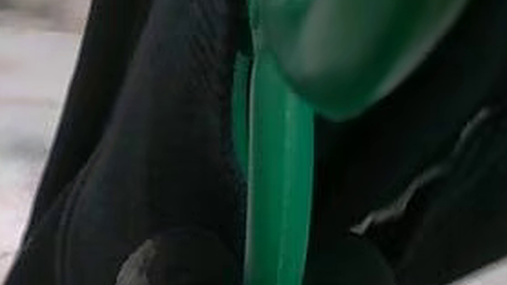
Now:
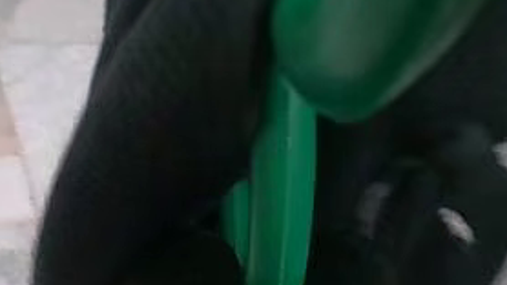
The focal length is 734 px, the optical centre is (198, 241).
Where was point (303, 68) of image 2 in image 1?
on the gripper
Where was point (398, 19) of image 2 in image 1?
on the gripper
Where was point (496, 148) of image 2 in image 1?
on the gripper
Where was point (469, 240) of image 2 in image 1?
on the gripper
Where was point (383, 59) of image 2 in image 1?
on the gripper
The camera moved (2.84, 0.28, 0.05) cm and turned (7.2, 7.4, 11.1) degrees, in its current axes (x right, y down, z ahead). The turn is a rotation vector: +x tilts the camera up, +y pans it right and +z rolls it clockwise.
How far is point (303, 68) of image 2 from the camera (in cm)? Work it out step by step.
Same point in image 1: it moves with the camera, so can't triangulate
Depth by eye ≈ 6.5 cm
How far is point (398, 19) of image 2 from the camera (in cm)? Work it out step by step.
Same point in image 1: it moves with the camera, so can't triangulate
Depth by eye ≈ 6.8 cm
